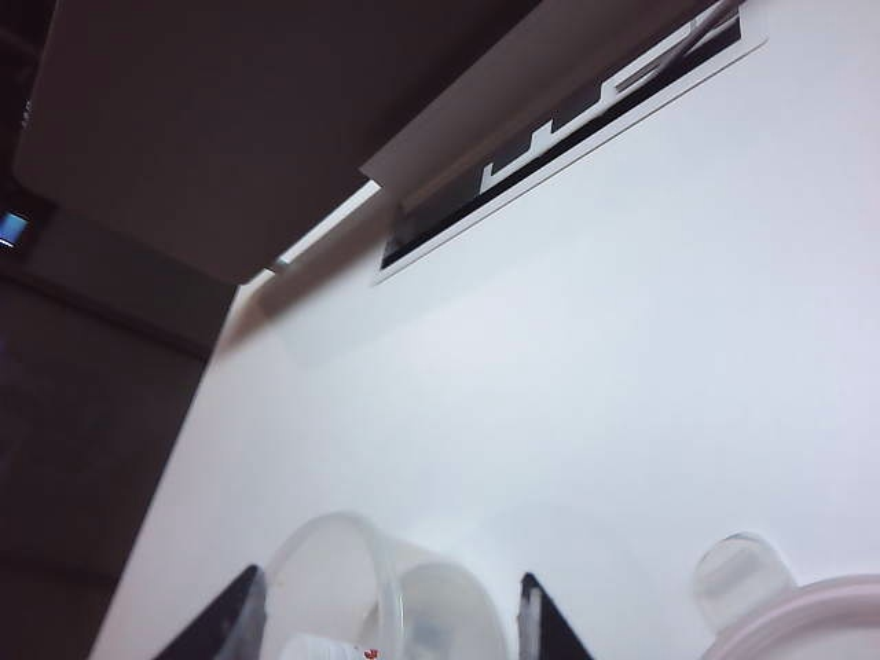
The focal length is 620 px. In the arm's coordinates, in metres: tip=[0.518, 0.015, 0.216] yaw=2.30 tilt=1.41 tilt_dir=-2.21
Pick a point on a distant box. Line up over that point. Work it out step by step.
Distant box: pixel (345, 564)
Going straight down, the gripper lands: below the picture
Offset right in the picture: about -0.233 m
Offset up in the picture: about 0.108 m
Picture right, in the arm's axes = (cos(yaw), sin(yaw)) = (cos(2.30), sin(2.30)) = (-0.666, 0.746)
Picture up, in the arm's axes = (-sin(yaw), cos(yaw)) = (-0.746, -0.666)
Move = offset right * picture right + offset up * picture up = -0.233 * (-0.666, 0.746) + 0.108 * (-0.746, -0.666) = (0.075, -0.246) m
Goal = tip + move = (0.518, 0.015) + (0.075, -0.246) = (0.593, -0.231) m
Distance to move = sqrt(0.075^2 + (-0.246)^2) = 0.257 m
Lined up already (within 0.02 m)? 0.257 >= 0.02, so no
